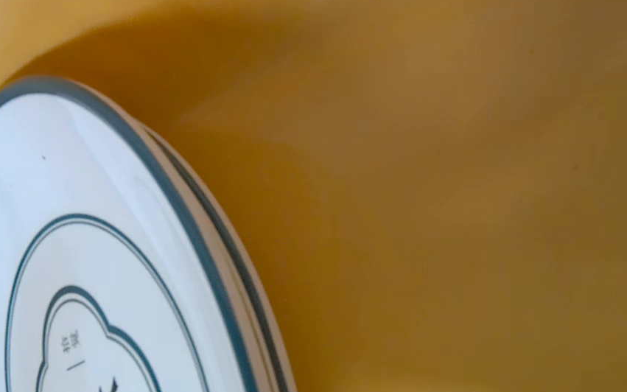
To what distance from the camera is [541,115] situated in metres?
0.108

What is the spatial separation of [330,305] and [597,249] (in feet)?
0.204

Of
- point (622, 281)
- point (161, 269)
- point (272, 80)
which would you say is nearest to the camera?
point (622, 281)

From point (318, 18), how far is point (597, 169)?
0.072 meters

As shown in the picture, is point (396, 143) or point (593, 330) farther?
point (396, 143)

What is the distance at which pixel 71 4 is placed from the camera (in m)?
0.126

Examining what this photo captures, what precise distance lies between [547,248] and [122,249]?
0.106 metres

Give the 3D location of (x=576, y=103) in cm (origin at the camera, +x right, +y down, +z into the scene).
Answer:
(5.0, -1.6, 10.4)

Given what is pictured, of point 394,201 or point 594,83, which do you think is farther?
point 394,201

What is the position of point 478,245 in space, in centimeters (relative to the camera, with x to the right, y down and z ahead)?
(3.6, 1.1, 11.3)

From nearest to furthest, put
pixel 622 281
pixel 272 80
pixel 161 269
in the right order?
pixel 622 281
pixel 161 269
pixel 272 80

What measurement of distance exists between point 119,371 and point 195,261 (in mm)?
65

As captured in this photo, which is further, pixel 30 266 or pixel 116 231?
pixel 30 266

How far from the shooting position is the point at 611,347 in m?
0.099

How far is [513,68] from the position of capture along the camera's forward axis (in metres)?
0.111

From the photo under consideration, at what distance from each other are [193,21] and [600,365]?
12.2 cm

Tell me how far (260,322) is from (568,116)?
73 millimetres

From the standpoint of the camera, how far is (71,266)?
150mm

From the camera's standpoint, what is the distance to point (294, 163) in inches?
5.48

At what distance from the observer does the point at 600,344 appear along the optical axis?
0.329ft

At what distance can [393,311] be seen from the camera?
0.123 m

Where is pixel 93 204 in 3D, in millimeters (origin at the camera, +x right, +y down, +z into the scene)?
(-63, 3, 137)

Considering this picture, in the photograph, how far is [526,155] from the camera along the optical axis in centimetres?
10.9
